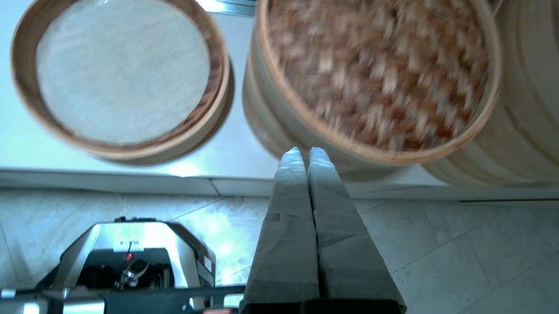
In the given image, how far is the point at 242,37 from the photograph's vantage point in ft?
1.582

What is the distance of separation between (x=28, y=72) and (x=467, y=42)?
1.752ft

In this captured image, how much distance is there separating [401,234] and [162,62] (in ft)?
4.838

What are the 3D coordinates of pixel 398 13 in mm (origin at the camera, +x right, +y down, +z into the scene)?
(116, -142, 276)

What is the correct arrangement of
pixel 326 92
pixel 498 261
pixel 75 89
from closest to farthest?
pixel 326 92 < pixel 75 89 < pixel 498 261

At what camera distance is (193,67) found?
16.37 inches

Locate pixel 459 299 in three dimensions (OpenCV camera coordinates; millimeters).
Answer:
(964, 768, 1518)

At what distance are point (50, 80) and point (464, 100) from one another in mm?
512

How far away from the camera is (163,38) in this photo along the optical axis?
412mm

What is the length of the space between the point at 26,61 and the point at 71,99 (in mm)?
68

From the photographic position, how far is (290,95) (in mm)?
252

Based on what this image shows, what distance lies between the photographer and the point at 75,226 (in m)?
1.183

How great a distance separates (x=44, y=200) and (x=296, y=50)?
4.551 ft

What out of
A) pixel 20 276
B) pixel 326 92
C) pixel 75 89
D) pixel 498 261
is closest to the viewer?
pixel 326 92

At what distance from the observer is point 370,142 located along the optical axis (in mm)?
267

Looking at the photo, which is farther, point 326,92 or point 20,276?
point 20,276

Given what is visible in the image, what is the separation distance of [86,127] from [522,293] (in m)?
2.185

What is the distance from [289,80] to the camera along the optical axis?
255 millimetres

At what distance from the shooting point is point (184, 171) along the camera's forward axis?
0.423 metres

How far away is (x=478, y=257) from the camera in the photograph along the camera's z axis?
1.570 m

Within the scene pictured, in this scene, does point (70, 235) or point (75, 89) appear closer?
point (75, 89)

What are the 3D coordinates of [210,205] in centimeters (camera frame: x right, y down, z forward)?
(-33.7, 22.7, 134.6)

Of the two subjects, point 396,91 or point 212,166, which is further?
point 212,166
